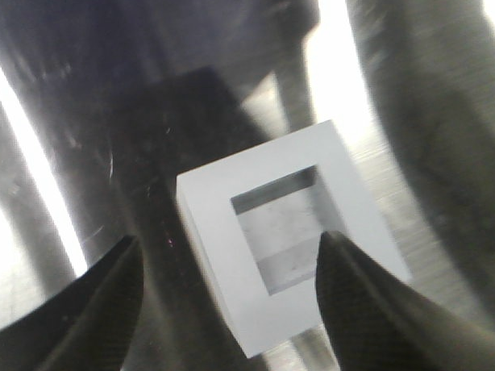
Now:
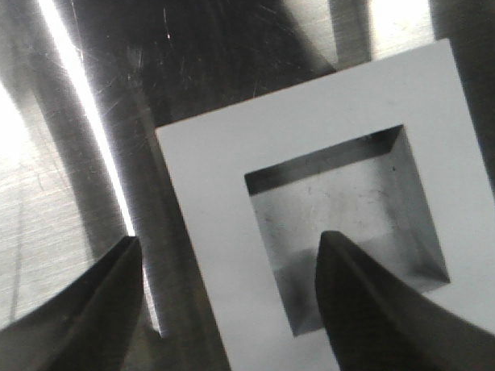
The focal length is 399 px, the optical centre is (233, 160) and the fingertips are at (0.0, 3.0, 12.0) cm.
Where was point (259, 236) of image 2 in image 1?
[244, 239]
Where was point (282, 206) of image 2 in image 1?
[255, 221]
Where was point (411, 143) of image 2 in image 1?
[323, 175]
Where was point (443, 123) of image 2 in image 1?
[338, 163]
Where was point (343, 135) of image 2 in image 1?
[283, 172]
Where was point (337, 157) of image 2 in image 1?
[283, 189]
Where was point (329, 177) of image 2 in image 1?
[280, 201]
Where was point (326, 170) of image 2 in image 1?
[278, 197]
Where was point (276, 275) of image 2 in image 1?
[257, 264]
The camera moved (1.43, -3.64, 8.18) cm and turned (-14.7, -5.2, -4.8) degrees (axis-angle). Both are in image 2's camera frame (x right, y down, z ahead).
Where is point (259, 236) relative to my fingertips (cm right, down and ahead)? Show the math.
Same point in image 1: (244, 239)
Lens distortion: small
With the camera's turn undone = (244, 239) rotated by (14.7, 5.2, 4.8) degrees = (278, 138)
Shift in y = 138 − 236 = -98 px
Pixels from centre = 138 − 160 = -22 px
Depth = (focal length × move down − pixels from centre × move ahead) ÷ shift = (399 × (-3.64) − (-22) × 8.18) ÷ (-98) = (-1452.36 − (-179.96)) ÷ (-98) = -1272.4 ÷ (-98) = 13.0 cm
Right of the camera = (x − centre x) × depth ÷ focal length = (259 − 233) × 13.0 ÷ 399 = 0.8 cm
Down from the camera = (y − centre y) × depth ÷ focal length = (236 − 160) × 13.0 ÷ 399 = 2.5 cm
From the fingertips = (right, down, depth) − fingertips = (0.8, 2.5, 13.0) − (0.0, 3.0, 12.0) = (0.8, -0.5, 1.0) cm
Would closing now pinch that exact spot? maybe
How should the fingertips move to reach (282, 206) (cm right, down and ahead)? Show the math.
Same point in image 1: (255, 221)
Lens distortion: small
With the camera's turn undone = (255, 221) rotated by (14.7, 5.2, 4.8) degrees = (291, 121)
Shift in y = 121 − 206 = -85 px
Pixels from centre = 121 − 160 = -39 px
Depth = (focal length × move down − pixels from centre × move ahead) ÷ shift = (399 × (-3.64) − (-39) × 8.18) ÷ (-85) = (-1452.36 − (-319.02)) ÷ (-85) = -1133.34 ÷ (-85) = 13.3 cm
Right of the camera = (x − centre x) × depth ÷ focal length = (282 − 233) × 13.3 ÷ 399 = 1.6 cm
Down from the camera = (y − centre y) × depth ÷ focal length = (206 − 160) × 13.3 ÷ 399 = 1.5 cm
From the fingertips = (right, down, depth) − fingertips = (1.6, 1.5, 13.3) − (0.0, 3.0, 12.0) = (1.6, -1.5, 1.3) cm
Would closing now pinch that exact spot? no
